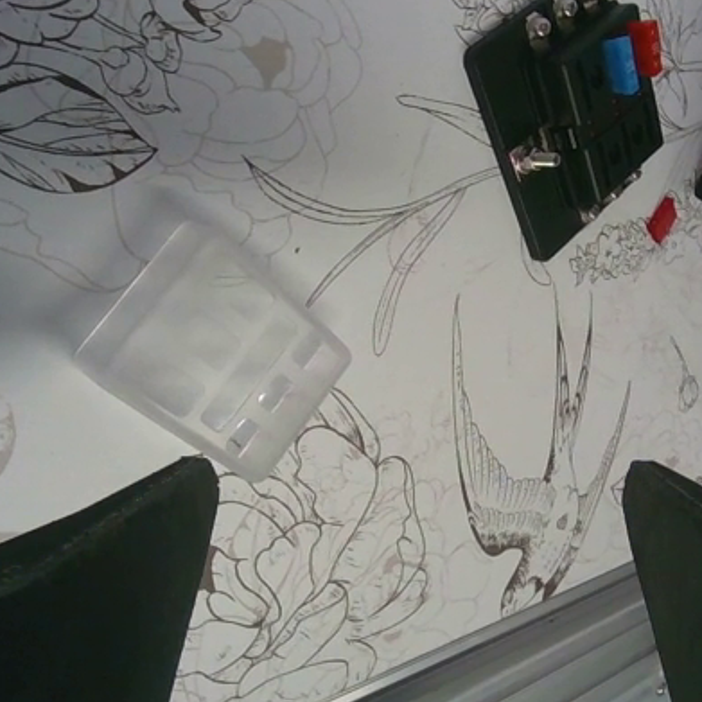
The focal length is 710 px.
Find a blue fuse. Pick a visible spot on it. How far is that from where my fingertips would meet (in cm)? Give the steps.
Where the fingertips would meet: at (396, 473), depth ≈ 15.0 cm
Blue fuse: at (618, 49), depth ≈ 23.8 cm
Ahead = object depth − fingertip depth = 23.8 − 15.0 = 8.8 cm
Right of the fingertips ≈ 7.2 cm
Down from the fingertips ≈ -13.4 cm
Distance = √(ahead² + right² + down²) = √(8.8² + 7.2² + (-13.4)²) = 17.6 cm
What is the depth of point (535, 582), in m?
0.344
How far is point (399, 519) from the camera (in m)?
0.272
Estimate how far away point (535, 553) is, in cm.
33.7
